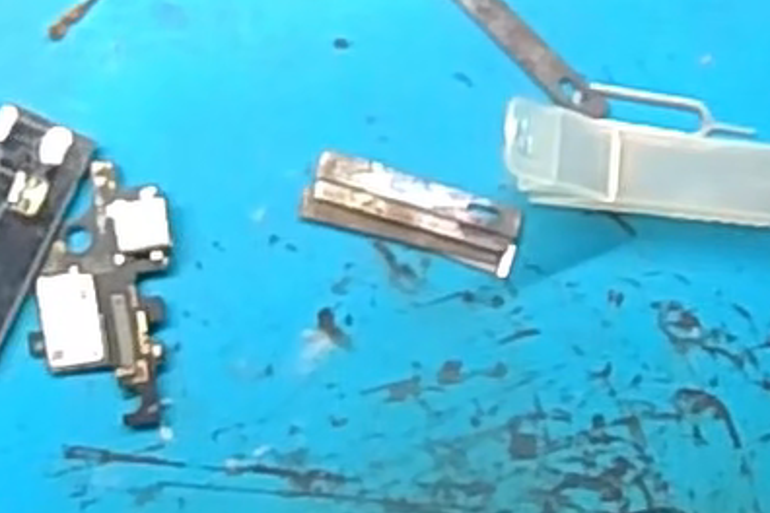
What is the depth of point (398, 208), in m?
0.21
